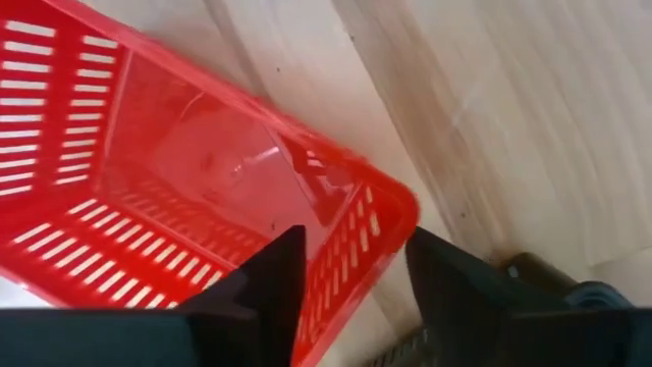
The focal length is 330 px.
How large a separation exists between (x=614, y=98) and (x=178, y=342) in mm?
159

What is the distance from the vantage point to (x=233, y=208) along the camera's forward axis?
164 millimetres

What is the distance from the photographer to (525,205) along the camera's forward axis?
0.459 ft

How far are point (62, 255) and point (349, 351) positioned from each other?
0.143 meters

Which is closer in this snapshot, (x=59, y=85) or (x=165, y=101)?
(x=59, y=85)

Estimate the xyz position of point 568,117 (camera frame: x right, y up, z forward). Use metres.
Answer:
(0.094, 0.027, 0.128)

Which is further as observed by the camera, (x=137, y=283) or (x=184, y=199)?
(x=184, y=199)

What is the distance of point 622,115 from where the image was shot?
0.124 meters

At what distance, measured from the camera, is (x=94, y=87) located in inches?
5.56

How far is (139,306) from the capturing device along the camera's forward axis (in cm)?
13.7

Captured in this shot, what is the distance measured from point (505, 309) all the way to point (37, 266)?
160mm

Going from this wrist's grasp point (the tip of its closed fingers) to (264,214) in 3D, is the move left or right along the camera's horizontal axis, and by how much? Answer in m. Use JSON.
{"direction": "left", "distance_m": 0.042}

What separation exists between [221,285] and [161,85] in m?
0.117

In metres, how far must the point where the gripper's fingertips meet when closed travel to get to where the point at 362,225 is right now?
0.016

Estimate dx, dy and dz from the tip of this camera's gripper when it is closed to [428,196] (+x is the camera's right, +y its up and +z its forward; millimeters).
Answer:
(34, 15, 37)

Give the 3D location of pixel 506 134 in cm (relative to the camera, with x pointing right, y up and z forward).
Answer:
(7.2, 2.1, 13.3)

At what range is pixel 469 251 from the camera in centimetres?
15.1

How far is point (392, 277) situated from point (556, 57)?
0.114 meters

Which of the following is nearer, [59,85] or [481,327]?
[481,327]

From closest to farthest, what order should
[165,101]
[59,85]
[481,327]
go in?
[481,327] < [59,85] < [165,101]

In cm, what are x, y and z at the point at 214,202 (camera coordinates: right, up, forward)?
(-5.7, -0.8, 16.4)

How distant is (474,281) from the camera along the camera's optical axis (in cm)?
6.7

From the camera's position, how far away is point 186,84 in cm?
14.6

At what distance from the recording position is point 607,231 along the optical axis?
13.7cm

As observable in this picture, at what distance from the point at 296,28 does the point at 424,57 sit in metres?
0.053

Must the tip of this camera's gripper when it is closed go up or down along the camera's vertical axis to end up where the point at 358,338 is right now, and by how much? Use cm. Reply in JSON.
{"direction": "down", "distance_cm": 6.2}

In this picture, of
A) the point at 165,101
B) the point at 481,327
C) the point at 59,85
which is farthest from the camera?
the point at 165,101
